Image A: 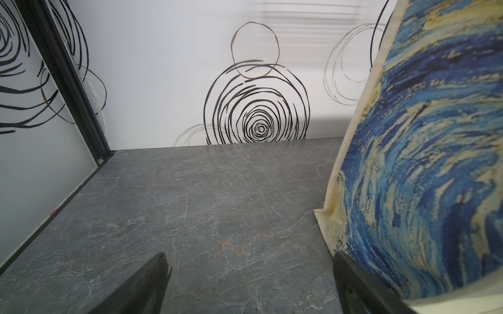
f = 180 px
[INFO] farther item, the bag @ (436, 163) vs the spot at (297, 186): The spot at (297, 186)
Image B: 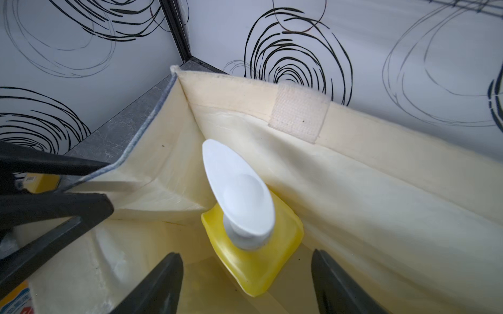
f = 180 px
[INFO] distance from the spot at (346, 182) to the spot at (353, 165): 1.7 cm
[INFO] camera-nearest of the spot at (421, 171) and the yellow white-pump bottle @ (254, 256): The spot at (421, 171)
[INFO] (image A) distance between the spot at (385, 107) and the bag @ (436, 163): 5.8 cm
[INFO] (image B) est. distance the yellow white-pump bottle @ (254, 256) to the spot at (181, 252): 10.6 cm
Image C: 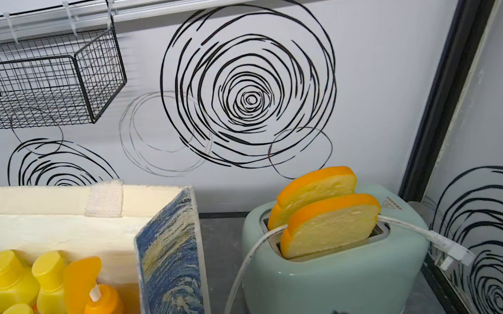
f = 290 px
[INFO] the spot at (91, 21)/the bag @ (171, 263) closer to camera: The bag @ (171, 263)
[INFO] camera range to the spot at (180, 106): 55.7 cm
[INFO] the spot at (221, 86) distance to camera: 54.1 cm
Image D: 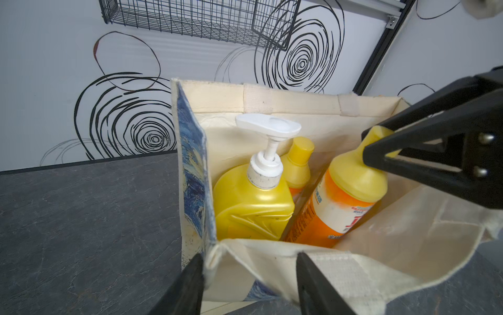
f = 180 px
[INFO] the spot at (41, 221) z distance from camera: 32.5 cm
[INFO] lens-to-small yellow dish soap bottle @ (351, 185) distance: 15.7 cm
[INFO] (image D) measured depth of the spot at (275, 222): 19.0 cm
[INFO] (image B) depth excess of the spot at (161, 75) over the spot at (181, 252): 44.6 cm
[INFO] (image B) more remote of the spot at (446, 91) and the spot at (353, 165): The spot at (446, 91)
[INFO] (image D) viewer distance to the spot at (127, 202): 37.9 cm
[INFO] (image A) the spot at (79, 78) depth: 39.2 cm
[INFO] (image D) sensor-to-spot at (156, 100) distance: 46.2 cm
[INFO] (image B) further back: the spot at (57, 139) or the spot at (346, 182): The spot at (57, 139)
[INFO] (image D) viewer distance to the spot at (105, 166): 43.7 cm
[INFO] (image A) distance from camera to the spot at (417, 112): 12.8 cm
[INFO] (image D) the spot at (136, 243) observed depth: 32.7 cm
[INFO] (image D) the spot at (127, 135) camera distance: 47.9 cm
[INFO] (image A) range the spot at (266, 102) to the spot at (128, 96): 35.7 cm
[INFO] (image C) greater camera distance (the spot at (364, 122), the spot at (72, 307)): The spot at (364, 122)
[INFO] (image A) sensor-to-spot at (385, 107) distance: 15.3 cm
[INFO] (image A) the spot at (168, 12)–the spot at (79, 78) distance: 24.2 cm
